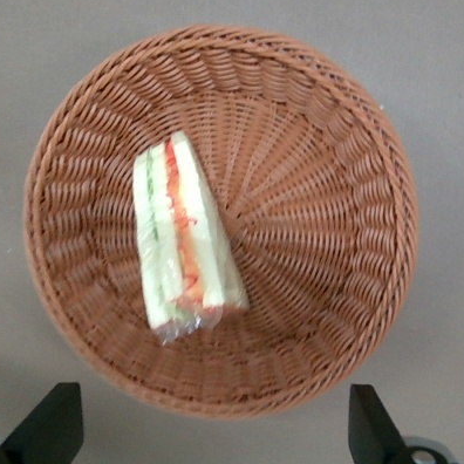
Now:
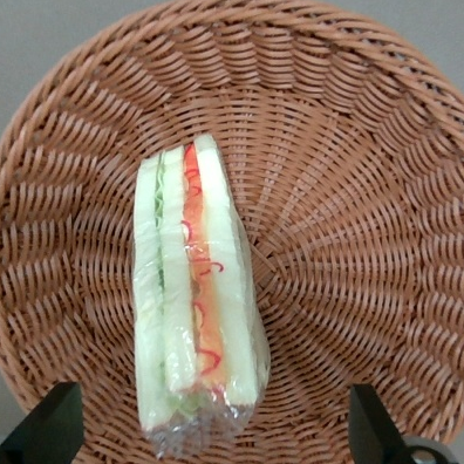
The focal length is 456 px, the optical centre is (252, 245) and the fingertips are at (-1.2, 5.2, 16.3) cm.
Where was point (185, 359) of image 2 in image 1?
[174, 281]
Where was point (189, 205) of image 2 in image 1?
[170, 183]
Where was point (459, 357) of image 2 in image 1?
[384, 273]
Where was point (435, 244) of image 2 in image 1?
[361, 192]
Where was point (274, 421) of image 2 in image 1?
[261, 344]
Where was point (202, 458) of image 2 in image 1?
[207, 375]
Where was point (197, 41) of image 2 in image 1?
[163, 65]
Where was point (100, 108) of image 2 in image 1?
[100, 122]
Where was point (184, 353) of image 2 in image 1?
[173, 278]
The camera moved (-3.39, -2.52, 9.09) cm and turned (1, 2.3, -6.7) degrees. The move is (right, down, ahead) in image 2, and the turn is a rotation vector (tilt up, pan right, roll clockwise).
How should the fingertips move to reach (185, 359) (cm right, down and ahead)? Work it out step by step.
Same point in image 1: (174, 281)
Lens distortion: small
Corrected for the turn = (174, 281) rotated by (-1, -2.3, 6.7) degrees = (151, 279)
Shift in y = 279 - 359 = -80 px
Pixels from centre = 279 - 245 = 34 px
Depth = (focal length * move down - pixels from centre * move ahead) / shift = (456 * (-2.52) - 34 * 9.09) / (-80) = (-1149.12 - 309.06) / (-80) = -1458.18 / (-80) = 18.2 cm
Right of the camera = (x - centre x) * depth / focal length = (185 - 252) * 18.2 / 456 = -2.7 cm
Down from the camera = (y - centre y) * depth / focal length = (359 - 245) * 18.2 / 456 = 4.5 cm
From the fingertips = (right, down, depth) - fingertips = (-2.7, 4.5, 18.2) - (-1.2, 5.2, 16.3) = (-1.5, -0.7, 1.9) cm
Between the fingers? no
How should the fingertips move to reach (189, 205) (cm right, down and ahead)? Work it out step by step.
Same point in image 1: (170, 183)
Lens distortion: small
Corrected for the turn = (170, 183) rotated by (-1, -2.3, 6.7) degrees = (159, 180)
Shift in x = 159 - 189 = -30 px
Pixels from centre = 159 - 252 = -93 px
Depth = (focal length * move right - pixels from centre * move ahead) / shift = (456 * (-3.39) - (-93) * 9.09) / (-30) = (-1545.84 - (-845.37)) / (-30) = -700.47 / (-30) = 23.3 cm
Right of the camera = (x - centre x) * depth / focal length = (189 - 252) * 23.3 / 456 = -3.2 cm
Down from the camera = (y - centre y) * depth / focal length = (205 - 245) * 23.3 / 456 = -2.0 cm
From the fingertips = (right, down, depth) - fingertips = (-3.2, -2.0, 23.3) - (-1.2, 5.2, 16.3) = (-2.0, -7.2, 7.0) cm
Between the fingers? no
